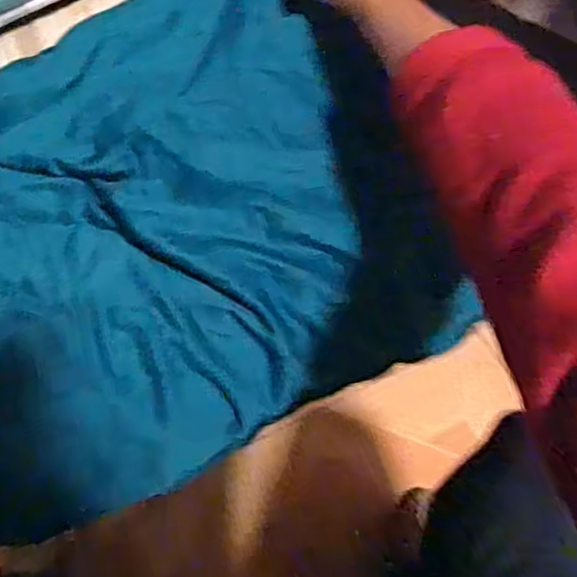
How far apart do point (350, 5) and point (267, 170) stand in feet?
0.47

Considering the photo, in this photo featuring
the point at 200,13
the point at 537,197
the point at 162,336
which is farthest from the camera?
the point at 200,13

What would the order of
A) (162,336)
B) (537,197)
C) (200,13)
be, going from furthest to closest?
1. (200,13)
2. (162,336)
3. (537,197)

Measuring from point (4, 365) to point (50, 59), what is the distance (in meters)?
0.26

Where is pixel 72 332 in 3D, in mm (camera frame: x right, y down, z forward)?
(-153, 32, 419)

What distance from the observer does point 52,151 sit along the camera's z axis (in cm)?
42.5

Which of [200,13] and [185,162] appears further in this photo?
[200,13]

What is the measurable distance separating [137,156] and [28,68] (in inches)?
5.70

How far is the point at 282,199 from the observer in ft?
1.52

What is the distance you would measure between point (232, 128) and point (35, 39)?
0.662ft

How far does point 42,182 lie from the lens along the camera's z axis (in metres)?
0.42

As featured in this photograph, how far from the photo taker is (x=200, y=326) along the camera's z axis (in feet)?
1.44

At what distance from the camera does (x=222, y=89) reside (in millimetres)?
474

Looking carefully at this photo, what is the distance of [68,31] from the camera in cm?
47.8

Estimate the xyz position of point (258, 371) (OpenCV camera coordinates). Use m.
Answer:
(-0.025, 0.057, 0.468)

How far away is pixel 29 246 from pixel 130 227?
3.10 inches

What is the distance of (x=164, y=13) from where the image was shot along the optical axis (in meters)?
0.49

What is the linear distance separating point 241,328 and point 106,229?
0.12 m

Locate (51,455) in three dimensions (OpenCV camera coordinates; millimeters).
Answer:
(-163, 113, 419)

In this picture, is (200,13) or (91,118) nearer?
(91,118)

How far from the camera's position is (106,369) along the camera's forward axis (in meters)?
0.42

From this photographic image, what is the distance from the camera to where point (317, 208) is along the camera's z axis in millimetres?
468
